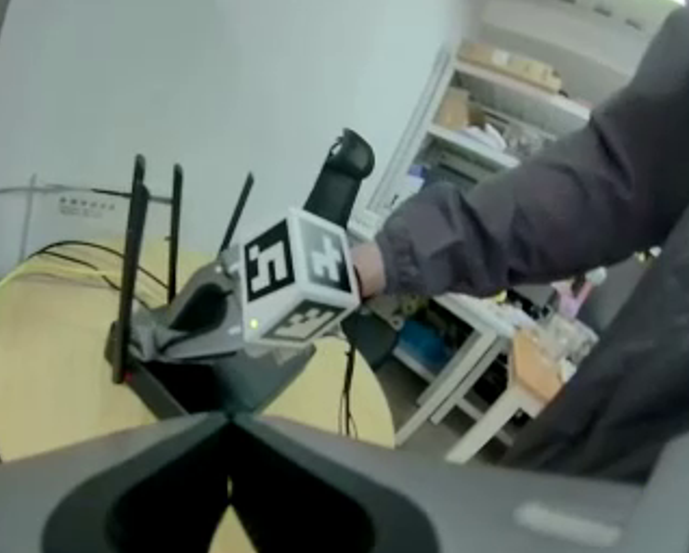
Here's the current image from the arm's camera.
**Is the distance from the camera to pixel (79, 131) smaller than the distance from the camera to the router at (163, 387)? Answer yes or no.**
No

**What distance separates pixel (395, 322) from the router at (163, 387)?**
approx 82 inches

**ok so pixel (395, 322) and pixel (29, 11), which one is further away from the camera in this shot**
The farther one is pixel (395, 322).

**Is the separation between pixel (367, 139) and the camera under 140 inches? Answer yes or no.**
Yes

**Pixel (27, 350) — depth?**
I'd estimate 9 inches.

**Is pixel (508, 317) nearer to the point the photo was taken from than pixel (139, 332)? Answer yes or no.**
No

